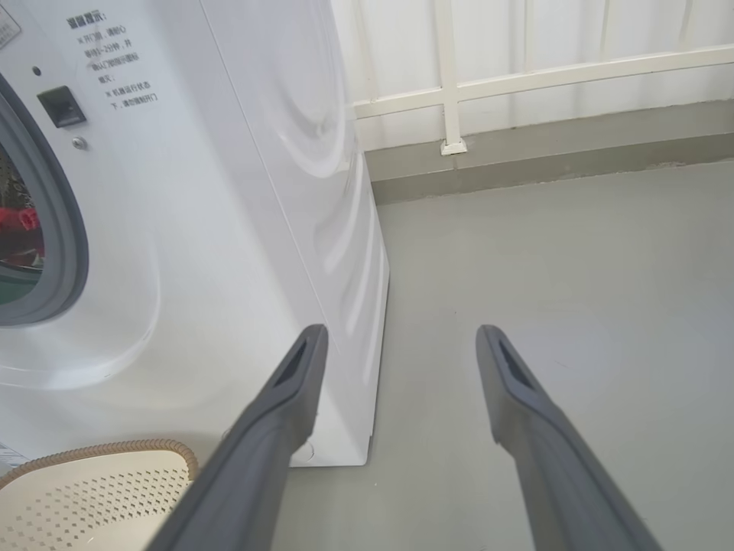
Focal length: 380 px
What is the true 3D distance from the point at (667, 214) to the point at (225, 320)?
80 centimetres
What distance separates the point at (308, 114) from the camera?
35 centimetres
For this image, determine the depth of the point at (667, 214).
67 centimetres
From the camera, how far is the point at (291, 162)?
31 centimetres
